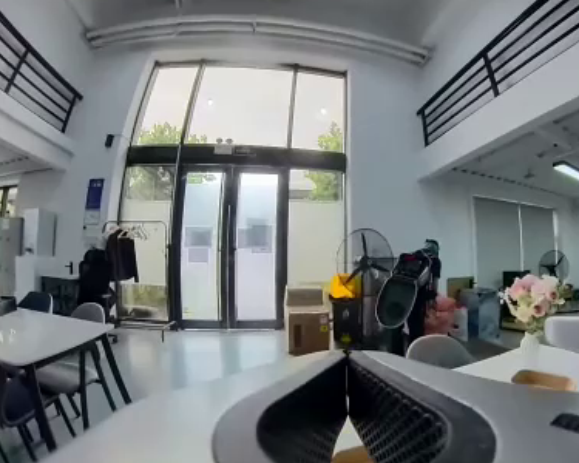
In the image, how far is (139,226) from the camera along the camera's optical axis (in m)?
3.228

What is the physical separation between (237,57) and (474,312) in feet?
19.507

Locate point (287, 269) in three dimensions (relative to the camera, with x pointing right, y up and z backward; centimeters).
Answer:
(-3.3, -56.7, -350.9)

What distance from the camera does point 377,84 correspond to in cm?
358.4

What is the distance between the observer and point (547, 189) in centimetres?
320.2

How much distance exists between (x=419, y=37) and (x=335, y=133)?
2.602 m

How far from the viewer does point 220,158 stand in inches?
141.68

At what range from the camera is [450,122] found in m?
2.817

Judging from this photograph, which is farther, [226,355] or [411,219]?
[411,219]

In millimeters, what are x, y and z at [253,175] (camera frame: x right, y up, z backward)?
(-568, 875, -3671)

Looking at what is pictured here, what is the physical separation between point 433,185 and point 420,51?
2.592 metres

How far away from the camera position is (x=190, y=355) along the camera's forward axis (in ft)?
8.240

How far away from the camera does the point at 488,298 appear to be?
2.703 metres

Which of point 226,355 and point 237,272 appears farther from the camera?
point 237,272

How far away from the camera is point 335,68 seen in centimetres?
377.8

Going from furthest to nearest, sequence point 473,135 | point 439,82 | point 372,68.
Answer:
point 372,68, point 439,82, point 473,135

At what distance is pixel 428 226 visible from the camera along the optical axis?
10.896 ft

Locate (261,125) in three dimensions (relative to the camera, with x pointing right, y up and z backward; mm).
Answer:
(-502, 1721, -3716)

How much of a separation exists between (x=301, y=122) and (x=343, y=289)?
2.769 meters

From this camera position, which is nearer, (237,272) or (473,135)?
(473,135)

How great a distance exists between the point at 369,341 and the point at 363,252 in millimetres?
1237

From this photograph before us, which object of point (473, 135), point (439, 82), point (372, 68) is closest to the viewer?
point (473, 135)

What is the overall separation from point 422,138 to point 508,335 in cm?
374.6
